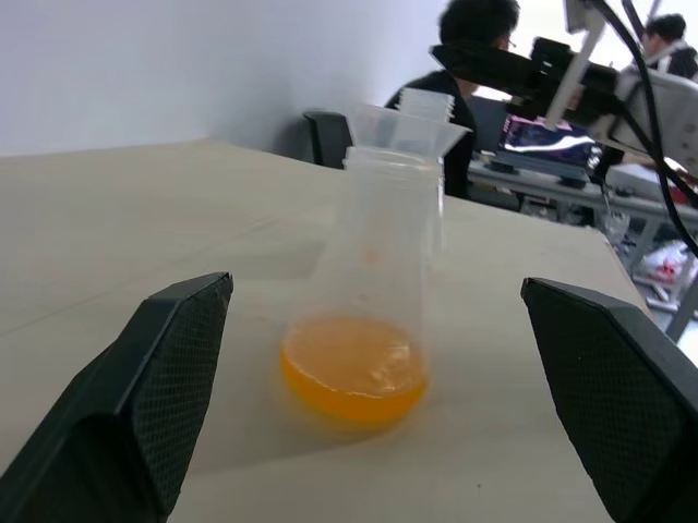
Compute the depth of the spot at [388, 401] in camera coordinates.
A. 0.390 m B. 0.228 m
B.
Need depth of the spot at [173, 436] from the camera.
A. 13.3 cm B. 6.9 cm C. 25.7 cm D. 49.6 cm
B.
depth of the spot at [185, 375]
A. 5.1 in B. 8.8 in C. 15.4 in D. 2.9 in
D.
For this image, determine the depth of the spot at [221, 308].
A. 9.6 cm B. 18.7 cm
A.
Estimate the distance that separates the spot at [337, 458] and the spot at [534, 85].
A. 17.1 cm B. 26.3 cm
B.
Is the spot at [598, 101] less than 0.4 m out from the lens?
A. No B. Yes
B.
